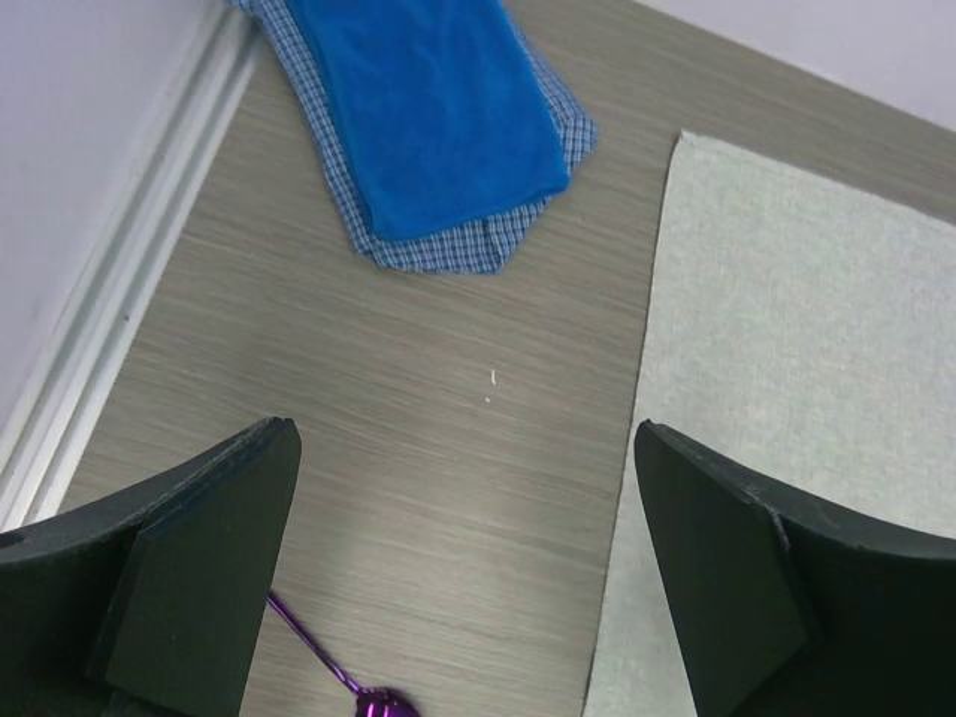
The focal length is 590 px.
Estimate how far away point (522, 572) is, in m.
0.407
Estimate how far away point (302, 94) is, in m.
0.423
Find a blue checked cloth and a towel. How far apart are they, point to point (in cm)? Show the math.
Blue checked cloth: pixel (475, 247), depth ≈ 43.5 cm
Towel: pixel (445, 127), depth ≈ 42.6 cm
Difference across the image ≈ 8.8 cm
Depth difference = 43.5 − 42.6 = 0.9 cm
Distance = √(difference across the image² + depth difference²) = √(8.8² + 0.9²) = 8.8 cm
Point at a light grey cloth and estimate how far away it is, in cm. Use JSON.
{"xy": [801, 339], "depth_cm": 48.1}
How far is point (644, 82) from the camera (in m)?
0.503
